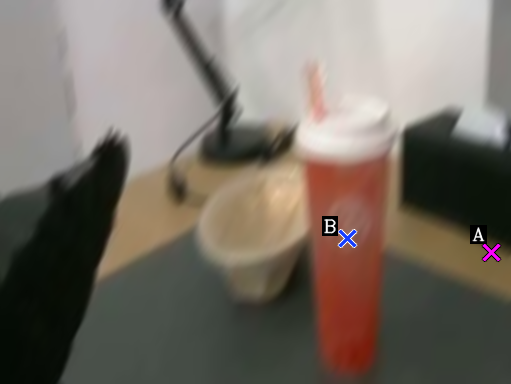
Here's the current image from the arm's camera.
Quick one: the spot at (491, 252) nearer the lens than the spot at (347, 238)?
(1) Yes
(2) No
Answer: (2) No
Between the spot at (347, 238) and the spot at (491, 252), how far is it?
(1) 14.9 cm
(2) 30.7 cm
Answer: (2) 30.7 cm
